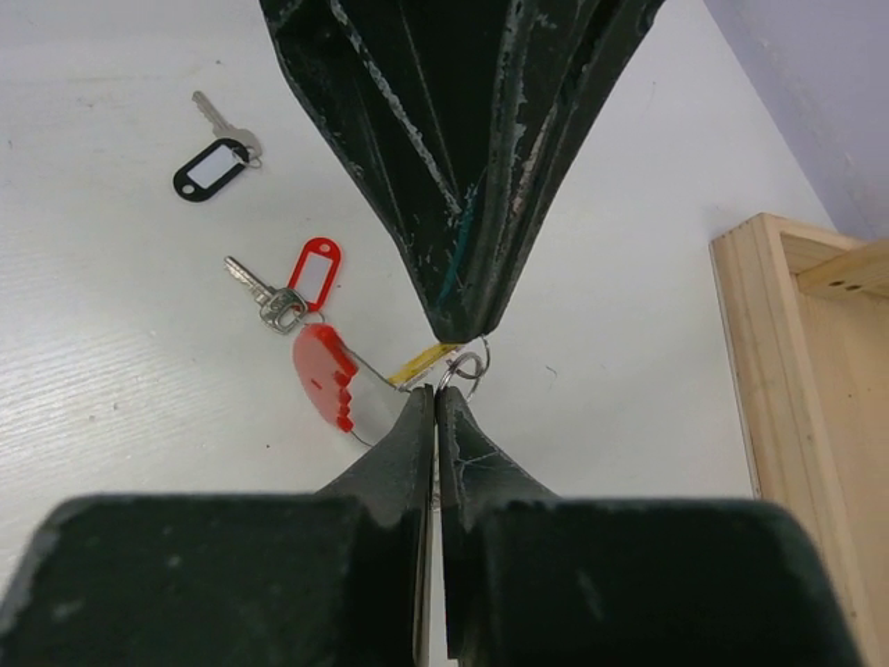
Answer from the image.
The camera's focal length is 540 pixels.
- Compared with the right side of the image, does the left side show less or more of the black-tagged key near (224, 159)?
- More.
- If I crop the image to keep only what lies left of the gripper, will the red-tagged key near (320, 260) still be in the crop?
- Yes.
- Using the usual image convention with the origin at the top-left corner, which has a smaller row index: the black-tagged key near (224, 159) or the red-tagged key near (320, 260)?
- The black-tagged key.
